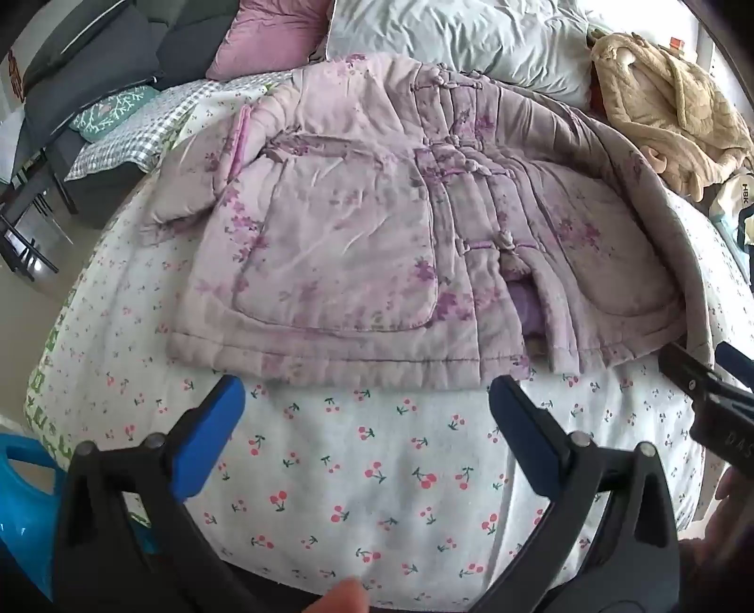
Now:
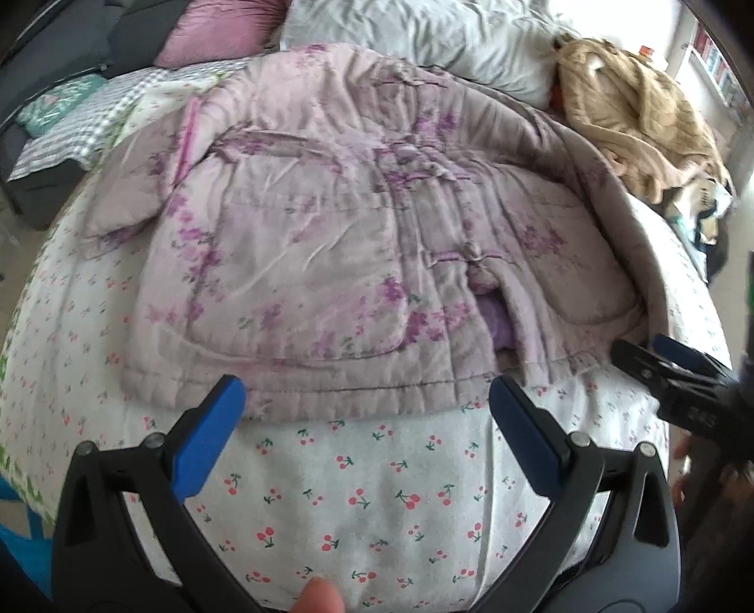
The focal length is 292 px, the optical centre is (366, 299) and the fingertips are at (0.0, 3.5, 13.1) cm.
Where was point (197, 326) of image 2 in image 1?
[241, 298]
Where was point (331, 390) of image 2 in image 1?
[358, 359]
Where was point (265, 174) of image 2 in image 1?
[312, 172]
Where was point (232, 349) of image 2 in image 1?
[270, 318]
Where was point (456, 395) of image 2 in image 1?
[481, 374]
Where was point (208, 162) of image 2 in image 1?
[259, 162]
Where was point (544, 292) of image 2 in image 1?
[578, 282]
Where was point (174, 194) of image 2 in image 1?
[228, 187]
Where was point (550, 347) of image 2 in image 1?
[582, 335]
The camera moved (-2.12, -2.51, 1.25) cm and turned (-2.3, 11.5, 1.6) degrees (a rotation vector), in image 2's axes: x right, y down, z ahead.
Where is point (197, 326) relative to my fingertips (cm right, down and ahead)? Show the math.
In image 1: (241, 298)
Lens distortion: too large to triangulate
Estimated depth: about 18.1 cm
Right of the camera: about -11.9 cm
Down from the camera: about 1.9 cm
Offset = (right, down, depth) - fingertips = (-11.9, 1.9, 18.1) - (0.0, 3.5, 13.1) = (-11.9, -1.6, 5.0) cm
Between the fingers? no
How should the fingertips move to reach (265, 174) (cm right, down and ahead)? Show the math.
In image 1: (312, 172)
Lens distortion: too large to triangulate
Estimated depth: about 25.3 cm
Right of the camera: about -9.8 cm
Down from the camera: about -12.2 cm
Offset = (right, down, depth) - fingertips = (-9.8, -12.2, 25.3) - (0.0, 3.5, 13.1) = (-9.8, -15.7, 12.2) cm
Between the fingers? no
